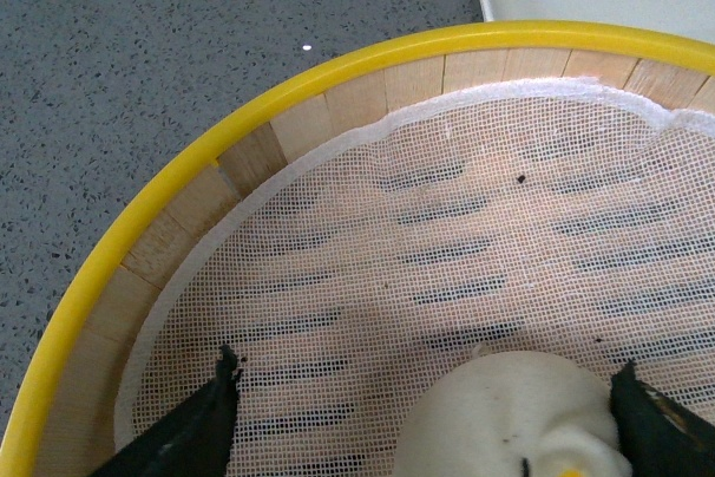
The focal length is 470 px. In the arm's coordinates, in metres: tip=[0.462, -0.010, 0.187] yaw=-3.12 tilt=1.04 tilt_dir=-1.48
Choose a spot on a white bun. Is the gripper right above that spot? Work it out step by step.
White bun: pixel (531, 462)
Spot straight below the gripper: (418, 389)
Offset right in the image ≈ 0.020 m
Offset up in the image ≈ -0.017 m
Image right, in the arm's axes = (cos(yaw), sin(yaw)) = (cos(-3.12), sin(-3.12)) = (-1.000, -0.022)
Image up, in the arm's axes = (-sin(yaw), cos(yaw)) = (0.022, -1.000)
Move = offset right × image right + offset up × image up = 0.020 × (-1.000, -0.022) + (-0.017) × (0.022, -1.000) = (-0.020, 0.017) m
Goal = tip + move = (0.462, -0.010) + (-0.020, 0.017) = (0.442, 0.007) m
Distance to move = √((-0.020)² + 0.017²) = 0.026 m
Lined up (within 0.02 m)? 0.026 ≥ 0.02, so no
